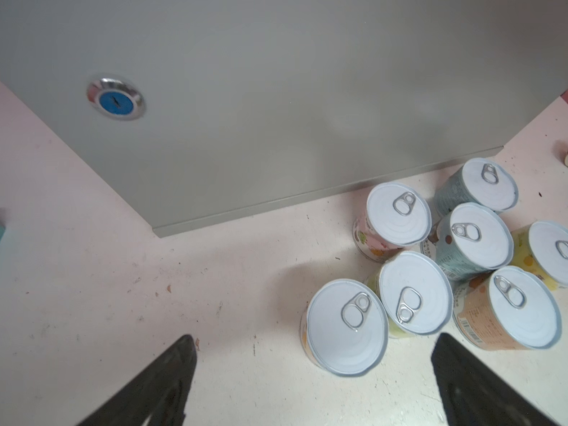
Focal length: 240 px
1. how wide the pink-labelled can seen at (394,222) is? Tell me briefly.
That'd be about 68 millimeters.
